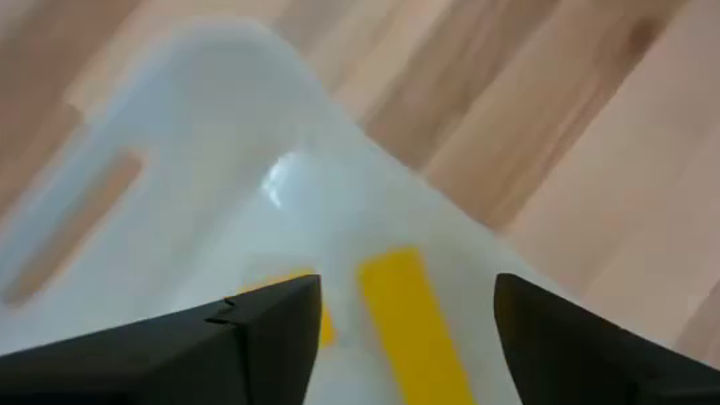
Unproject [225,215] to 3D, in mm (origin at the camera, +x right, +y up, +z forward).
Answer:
(-56, -6, 181)

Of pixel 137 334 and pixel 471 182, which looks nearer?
pixel 137 334

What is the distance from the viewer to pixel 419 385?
0.578 ft

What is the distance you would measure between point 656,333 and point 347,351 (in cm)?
13.6

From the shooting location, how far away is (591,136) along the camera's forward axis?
7.47 inches

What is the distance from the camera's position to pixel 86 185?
18.0cm

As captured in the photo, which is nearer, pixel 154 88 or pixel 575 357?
pixel 575 357

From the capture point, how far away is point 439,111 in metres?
0.188

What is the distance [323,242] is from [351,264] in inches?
0.58

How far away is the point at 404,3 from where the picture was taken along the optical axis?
0.623 feet

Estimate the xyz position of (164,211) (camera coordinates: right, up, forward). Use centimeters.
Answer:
(-8.0, -0.4, 18.1)

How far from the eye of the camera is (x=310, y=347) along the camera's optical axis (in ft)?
0.303

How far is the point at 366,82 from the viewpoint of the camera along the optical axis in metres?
0.187

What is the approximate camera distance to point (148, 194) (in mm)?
181

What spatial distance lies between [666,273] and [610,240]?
30mm

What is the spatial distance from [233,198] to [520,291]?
4.99 inches

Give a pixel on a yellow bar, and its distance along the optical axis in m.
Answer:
[419,346], 0.177 m

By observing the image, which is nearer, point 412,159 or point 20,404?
point 20,404
